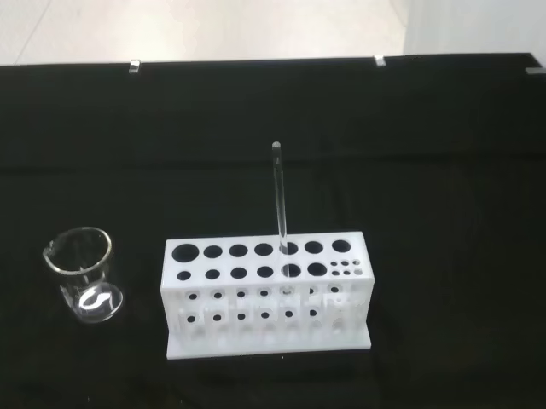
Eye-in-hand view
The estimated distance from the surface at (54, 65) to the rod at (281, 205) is 75 cm.
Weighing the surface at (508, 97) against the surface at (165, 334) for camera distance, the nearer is the surface at (165, 334).
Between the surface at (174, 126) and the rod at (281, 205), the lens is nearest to the rod at (281, 205).
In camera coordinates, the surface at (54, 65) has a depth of 106 cm.
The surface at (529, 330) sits 62 cm from the camera.
